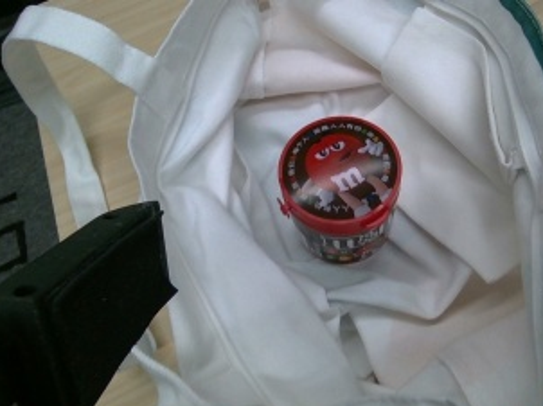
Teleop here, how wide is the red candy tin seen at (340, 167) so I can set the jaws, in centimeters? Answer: about 5.9 centimeters
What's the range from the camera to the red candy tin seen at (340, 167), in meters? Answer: about 0.198 meters
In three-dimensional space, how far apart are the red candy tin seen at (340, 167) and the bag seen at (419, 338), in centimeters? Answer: about 10.9 centimeters
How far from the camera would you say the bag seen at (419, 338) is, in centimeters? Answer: about 22.5 centimeters
